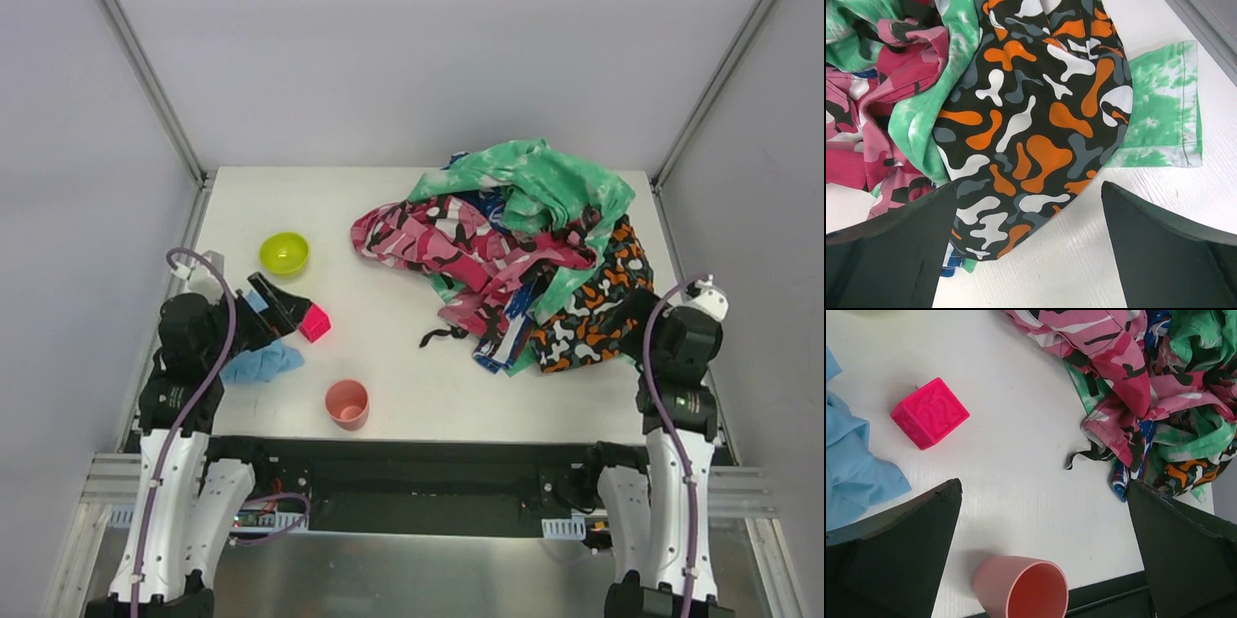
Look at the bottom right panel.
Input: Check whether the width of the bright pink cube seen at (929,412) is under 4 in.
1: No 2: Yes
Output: 2
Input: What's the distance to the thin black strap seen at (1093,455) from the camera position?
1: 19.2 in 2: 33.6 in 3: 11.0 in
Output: 1
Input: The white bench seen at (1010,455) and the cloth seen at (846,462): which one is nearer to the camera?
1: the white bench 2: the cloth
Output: 2
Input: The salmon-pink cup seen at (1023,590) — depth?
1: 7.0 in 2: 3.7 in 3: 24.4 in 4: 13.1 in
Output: 4
